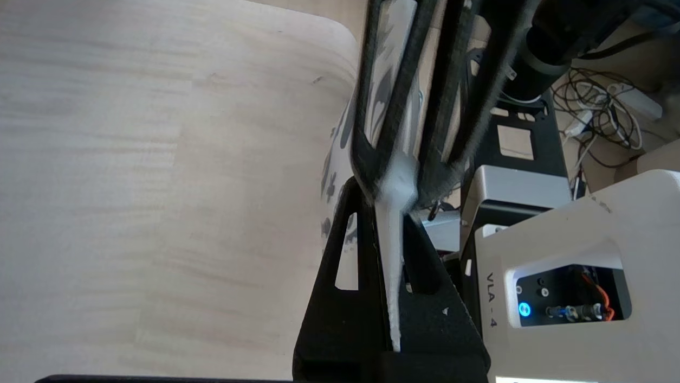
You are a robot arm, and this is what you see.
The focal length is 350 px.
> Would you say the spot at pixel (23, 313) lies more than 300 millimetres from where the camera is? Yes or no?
No.
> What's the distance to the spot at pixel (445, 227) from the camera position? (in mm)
Depth: 831 millimetres.
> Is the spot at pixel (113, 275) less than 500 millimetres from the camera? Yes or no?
Yes.
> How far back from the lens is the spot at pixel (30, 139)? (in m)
0.213 metres, roughly.
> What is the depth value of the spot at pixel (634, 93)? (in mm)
That's 1515 millimetres.
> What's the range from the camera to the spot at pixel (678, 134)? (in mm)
Approximately 1521 millimetres.
